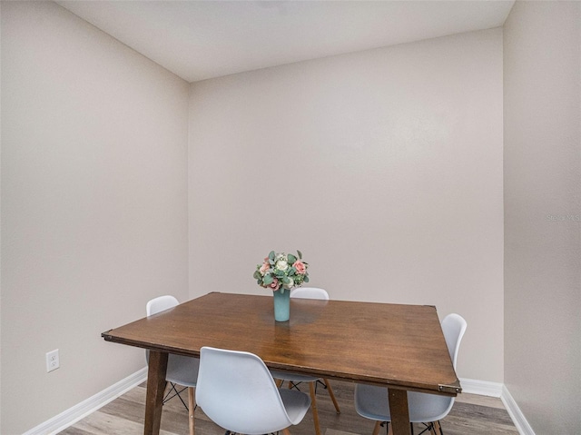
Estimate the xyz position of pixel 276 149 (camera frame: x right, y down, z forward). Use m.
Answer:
(-0.13, -0.63, 2.99)

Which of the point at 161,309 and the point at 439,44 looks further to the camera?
the point at 439,44

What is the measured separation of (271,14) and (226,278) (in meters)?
2.26

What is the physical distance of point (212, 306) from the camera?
6.64ft

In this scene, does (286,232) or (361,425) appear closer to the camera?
(361,425)

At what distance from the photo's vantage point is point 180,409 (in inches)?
87.9

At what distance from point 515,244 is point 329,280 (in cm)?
137

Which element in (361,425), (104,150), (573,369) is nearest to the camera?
(573,369)

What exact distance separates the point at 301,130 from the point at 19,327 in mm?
2406

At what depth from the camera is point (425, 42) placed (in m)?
2.53

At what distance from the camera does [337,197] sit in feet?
9.10

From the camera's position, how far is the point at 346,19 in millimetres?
2258

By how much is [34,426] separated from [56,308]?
0.67 metres

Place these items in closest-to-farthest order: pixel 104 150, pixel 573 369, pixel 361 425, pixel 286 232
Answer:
pixel 573 369 < pixel 361 425 < pixel 104 150 < pixel 286 232

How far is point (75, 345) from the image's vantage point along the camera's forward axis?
218cm

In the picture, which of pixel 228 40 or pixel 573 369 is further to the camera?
pixel 228 40

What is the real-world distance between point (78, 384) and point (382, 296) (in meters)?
2.28

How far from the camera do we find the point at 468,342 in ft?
7.99

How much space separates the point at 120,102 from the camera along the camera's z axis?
2.55 meters

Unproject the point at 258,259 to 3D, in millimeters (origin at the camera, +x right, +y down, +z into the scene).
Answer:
(-304, 394, 3059)

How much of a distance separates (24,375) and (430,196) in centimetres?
291

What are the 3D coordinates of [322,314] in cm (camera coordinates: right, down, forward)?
(18, 54, 181)

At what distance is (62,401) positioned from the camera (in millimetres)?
2078
